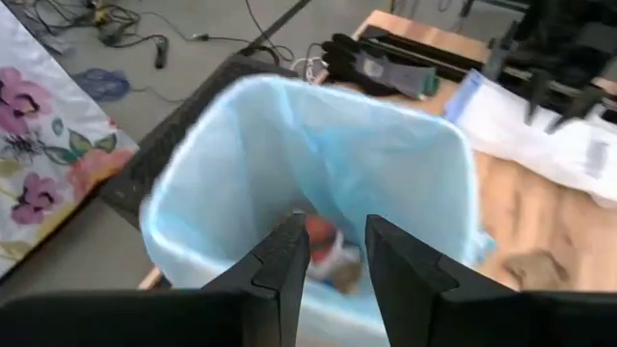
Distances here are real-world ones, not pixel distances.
Prompt: Could you work out the distance between point (241, 280) and point (201, 175)? A rough figure will do.
Response: 0.23 metres

Prompt: Which of point (241, 280) and point (147, 120) is at the front, depth-wise?
Response: Point (241, 280)

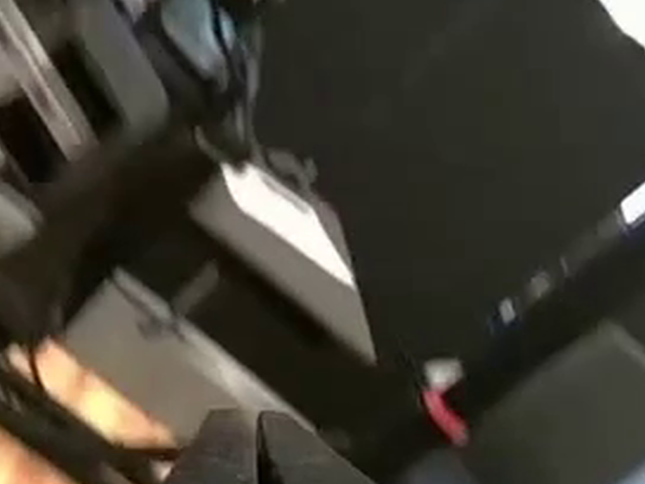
Prompt: Could you work out the distance between point (468, 202) and point (352, 207)? A rough figure will do.
Response: 0.34 metres

Prompt: Which of point (435, 65) and point (273, 226) is at the front, depth-wise?
Response: Point (273, 226)

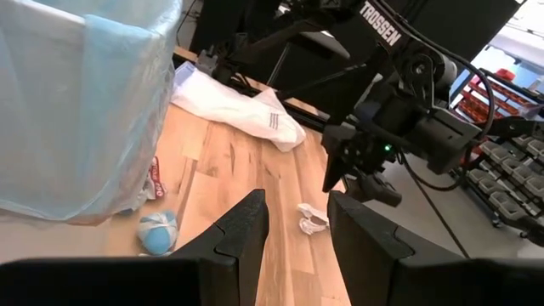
Prompt: Could you work out the distance between point (489, 155) and point (116, 269)? A rough figure will do.
Response: 4.28 metres

Prompt: Which of point (412, 143) and point (523, 240) is at the front, depth-wise?
Response: Point (412, 143)

